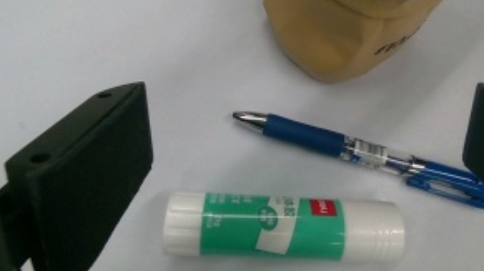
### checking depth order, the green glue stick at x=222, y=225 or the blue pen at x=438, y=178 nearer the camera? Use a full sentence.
Looking at the green glue stick at x=222, y=225 and the blue pen at x=438, y=178, the camera sits closer to the green glue stick.

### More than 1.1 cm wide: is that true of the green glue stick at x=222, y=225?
Yes

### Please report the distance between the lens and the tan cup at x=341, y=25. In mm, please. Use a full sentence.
Measured from the camera, the tan cup at x=341, y=25 is 147 mm away.

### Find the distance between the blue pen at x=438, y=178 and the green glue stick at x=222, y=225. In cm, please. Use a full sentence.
The distance of the blue pen at x=438, y=178 from the green glue stick at x=222, y=225 is about 10.5 cm.

